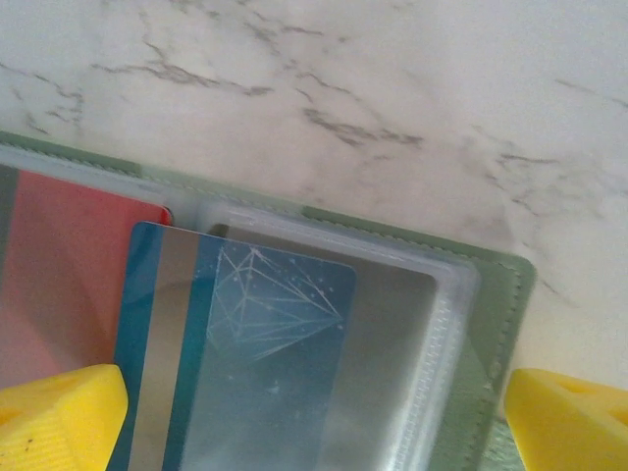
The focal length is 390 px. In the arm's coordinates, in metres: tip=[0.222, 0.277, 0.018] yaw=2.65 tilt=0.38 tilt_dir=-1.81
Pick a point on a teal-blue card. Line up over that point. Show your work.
Teal-blue card: pixel (232, 331)
Where the gripper would land: (316, 387)
Error right in the picture ≈ -0.018 m
Error up in the picture ≈ 0.015 m
Picture right, in the arm's axes = (cos(yaw), sin(yaw)) = (cos(2.65), sin(2.65)) = (-0.882, 0.472)
Picture up, in the arm's axes = (-sin(yaw), cos(yaw)) = (-0.472, -0.882)
Move = error right × picture right + error up × picture up = -0.018 × (-0.882, 0.472) + 0.015 × (-0.472, -0.882) = (0.009, -0.022) m
New position = tip + move = (0.222, 0.277) + (0.009, -0.022) = (0.231, 0.255) m
Length of the move = √(0.009² + (-0.022)²) = 0.024 m
Lined up already (within 0.02 m)? 0.024 ≥ 0.02, so no
